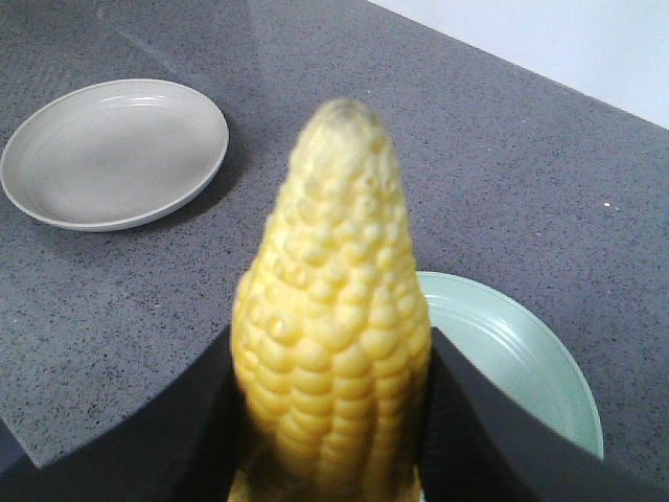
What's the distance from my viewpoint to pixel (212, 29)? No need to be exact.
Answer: ~642 millimeters
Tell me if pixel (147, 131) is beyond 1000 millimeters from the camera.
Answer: No
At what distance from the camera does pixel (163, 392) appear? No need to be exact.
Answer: ~86 millimeters
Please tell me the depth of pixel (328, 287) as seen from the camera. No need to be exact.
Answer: ~84 millimeters
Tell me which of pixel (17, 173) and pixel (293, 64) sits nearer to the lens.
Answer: Pixel (17, 173)
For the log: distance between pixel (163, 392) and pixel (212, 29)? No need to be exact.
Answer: ~632 millimeters
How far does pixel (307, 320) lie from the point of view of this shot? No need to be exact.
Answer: ~84 millimeters
